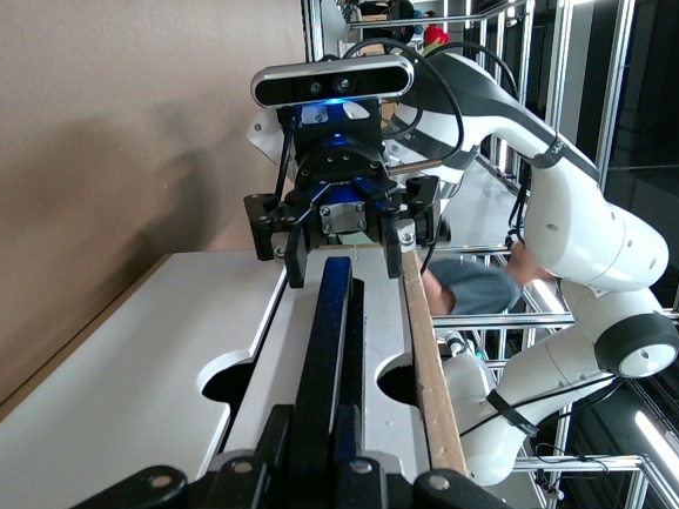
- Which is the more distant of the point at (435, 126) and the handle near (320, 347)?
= point at (435, 126)
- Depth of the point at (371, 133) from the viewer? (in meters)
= 0.338
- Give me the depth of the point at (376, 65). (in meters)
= 0.295
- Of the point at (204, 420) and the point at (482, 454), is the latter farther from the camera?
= yes
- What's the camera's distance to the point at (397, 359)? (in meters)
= 0.229
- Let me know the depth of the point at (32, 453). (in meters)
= 0.187
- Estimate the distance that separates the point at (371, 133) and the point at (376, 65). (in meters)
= 0.054
